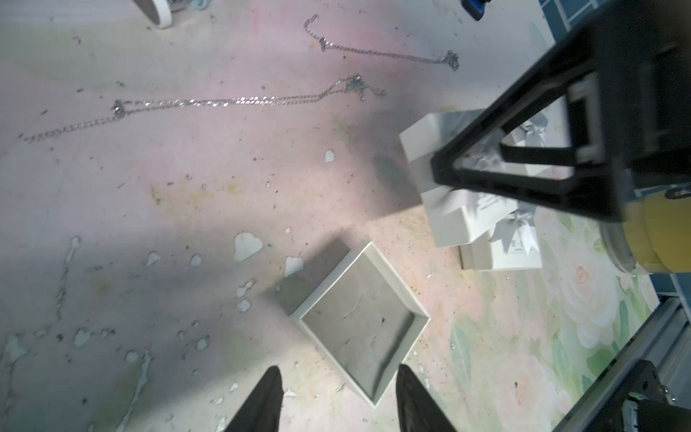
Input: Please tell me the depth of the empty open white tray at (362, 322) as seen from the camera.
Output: 18.6 centimeters
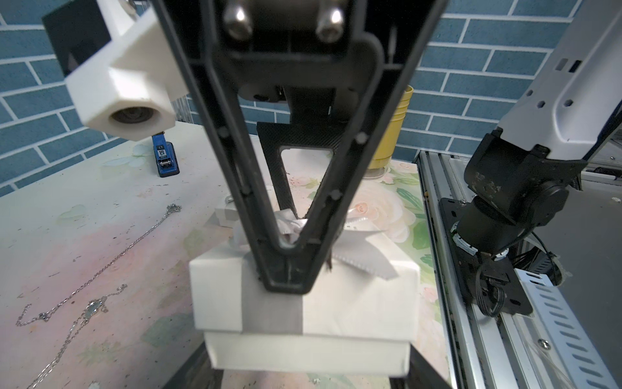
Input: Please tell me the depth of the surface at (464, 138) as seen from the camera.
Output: 52.8 centimeters
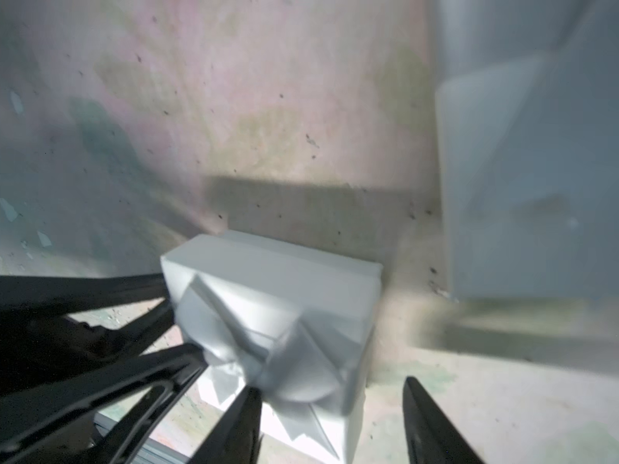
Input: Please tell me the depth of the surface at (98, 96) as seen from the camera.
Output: 12.7 centimeters
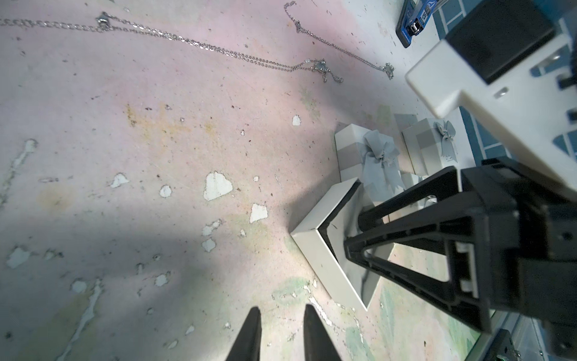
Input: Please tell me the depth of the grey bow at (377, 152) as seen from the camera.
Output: 20.4 centimeters
